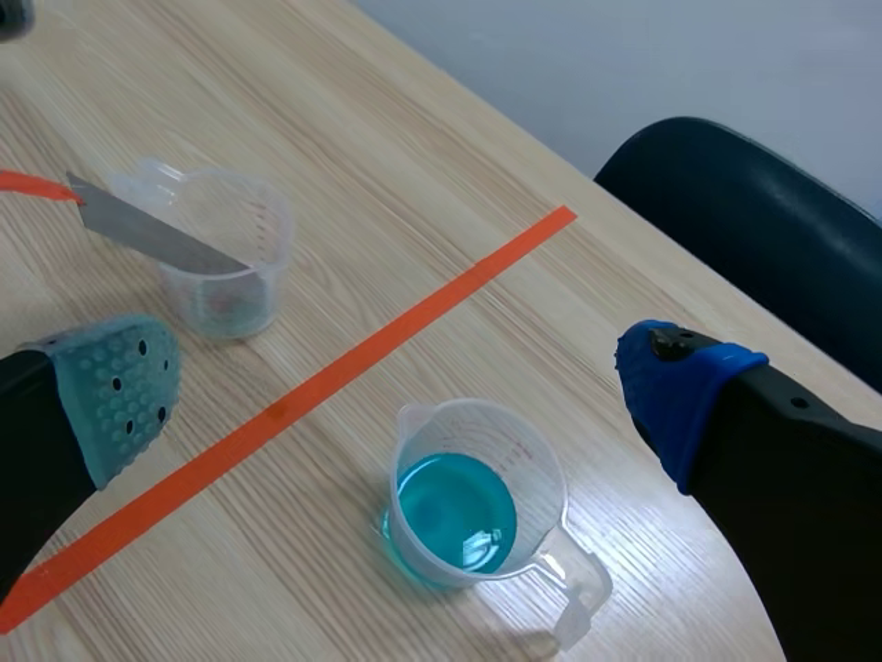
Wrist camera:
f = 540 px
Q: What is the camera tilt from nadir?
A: 36 degrees
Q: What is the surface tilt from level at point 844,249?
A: 37 degrees
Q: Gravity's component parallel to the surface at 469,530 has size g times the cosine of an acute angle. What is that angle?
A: 82 degrees
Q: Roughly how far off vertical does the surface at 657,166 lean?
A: 32 degrees
